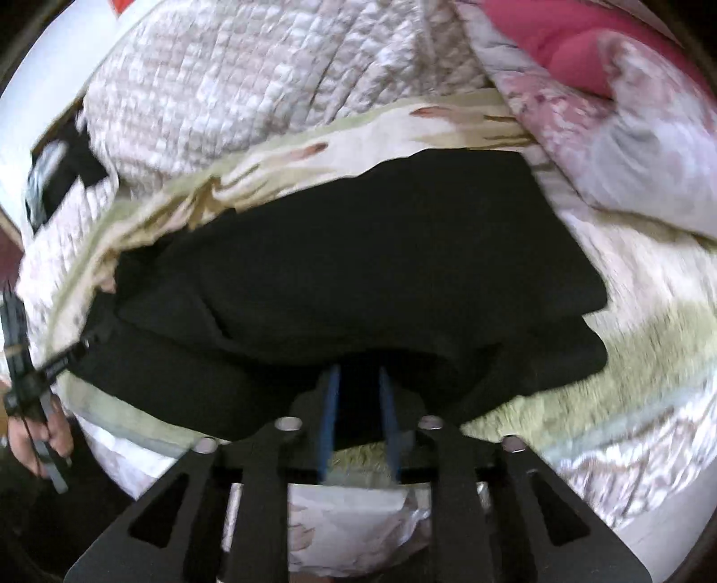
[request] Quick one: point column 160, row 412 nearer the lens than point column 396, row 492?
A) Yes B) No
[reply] B
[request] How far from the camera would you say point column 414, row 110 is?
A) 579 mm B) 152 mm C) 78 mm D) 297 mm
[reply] D
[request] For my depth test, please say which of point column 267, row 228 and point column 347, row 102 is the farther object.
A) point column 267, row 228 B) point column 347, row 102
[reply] B
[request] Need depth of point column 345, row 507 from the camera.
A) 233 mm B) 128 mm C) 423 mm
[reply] B
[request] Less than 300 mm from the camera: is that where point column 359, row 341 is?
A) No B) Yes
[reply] B
